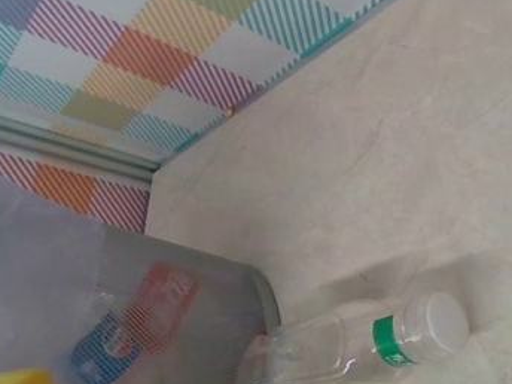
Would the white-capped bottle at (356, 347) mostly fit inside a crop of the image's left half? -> no
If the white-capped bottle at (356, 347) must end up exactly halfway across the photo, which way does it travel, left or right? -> left
